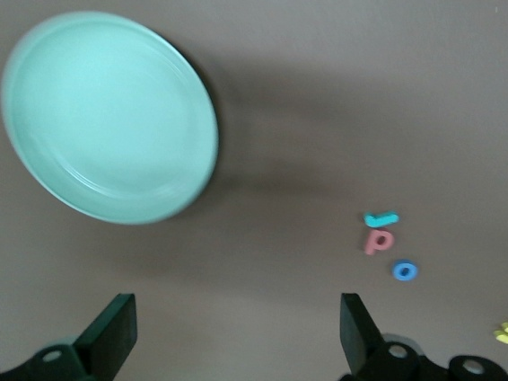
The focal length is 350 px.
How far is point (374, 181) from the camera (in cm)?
35.4
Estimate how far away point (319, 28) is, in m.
0.304
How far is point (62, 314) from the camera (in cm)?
44.4
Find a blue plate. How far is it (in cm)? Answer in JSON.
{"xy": [109, 118], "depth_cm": 34.0}
